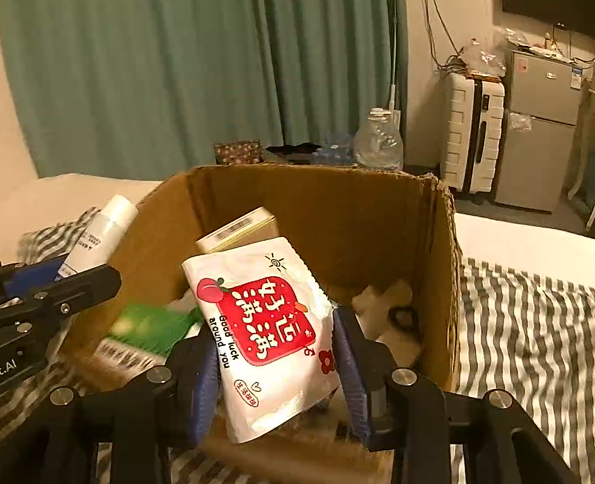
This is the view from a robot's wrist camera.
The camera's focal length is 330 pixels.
- What depth would a depth sensor at the camera report for the green packet at x=153, y=329?
- approximately 25.4 cm
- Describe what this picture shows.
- A gripper holds a white packet with red Chinese lettering over an open cardboard box of assorted items, with a curtain, a suitcase and a small fridge in the background.
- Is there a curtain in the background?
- Yes, a green one.
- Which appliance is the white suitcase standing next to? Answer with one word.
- Fridge
